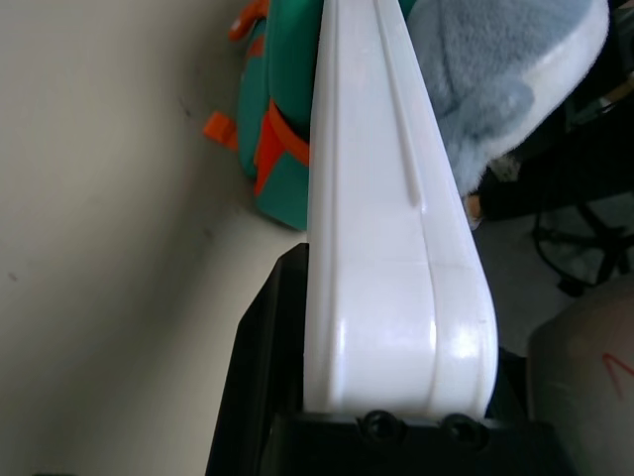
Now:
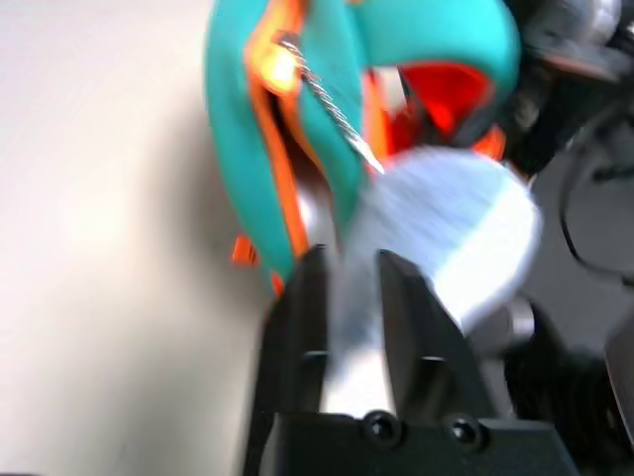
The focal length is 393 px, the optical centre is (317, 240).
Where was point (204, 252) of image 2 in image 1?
[181, 121]
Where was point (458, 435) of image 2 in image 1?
on the gripper
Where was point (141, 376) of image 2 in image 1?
[68, 222]
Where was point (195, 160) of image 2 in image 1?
[200, 28]
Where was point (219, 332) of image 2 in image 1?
[173, 206]
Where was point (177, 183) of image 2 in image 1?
[173, 43]
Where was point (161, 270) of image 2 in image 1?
[127, 122]
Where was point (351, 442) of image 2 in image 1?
on the gripper
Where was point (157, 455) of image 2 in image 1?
[60, 311]
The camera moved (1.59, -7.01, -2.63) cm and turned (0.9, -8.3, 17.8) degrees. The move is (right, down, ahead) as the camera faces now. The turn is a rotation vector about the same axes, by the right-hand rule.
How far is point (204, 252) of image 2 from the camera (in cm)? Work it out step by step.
Same point in image 1: (181, 121)
Lens distortion: small
Corrected for the turn = (181, 121) rotated by (-0.9, 8.3, -17.8) degrees = (215, 169)
Shift in y = 169 - 252 = -83 px
Pixels from centre = 169 - 240 = -71 px
Depth = (focal length * move down - pixels from centre * move ahead) / shift = (393 * (-7.01) - (-71) * (-2.63)) / (-83) = (-2754.93 - 186.73) / (-83) = -2941.66 / (-83) = 35.4 cm
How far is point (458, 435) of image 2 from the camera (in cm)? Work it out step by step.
Same point in image 1: it moves with the camera, so can't triangulate
Depth by eye ~ 6.4 cm
